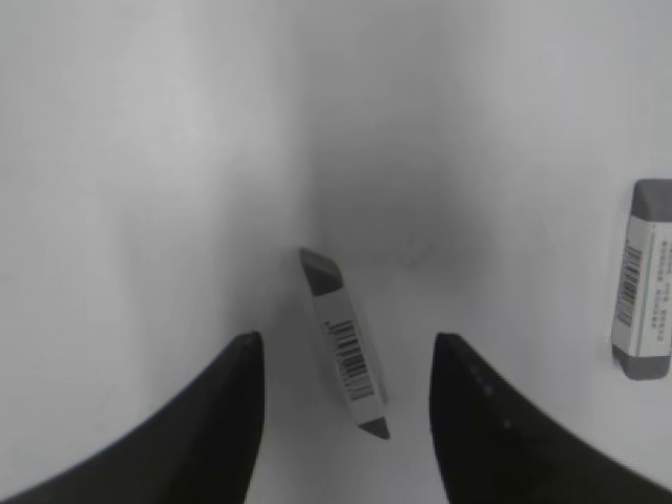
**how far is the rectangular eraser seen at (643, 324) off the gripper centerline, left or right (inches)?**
right: 3.8

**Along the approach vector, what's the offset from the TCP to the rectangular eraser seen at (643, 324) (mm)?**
49

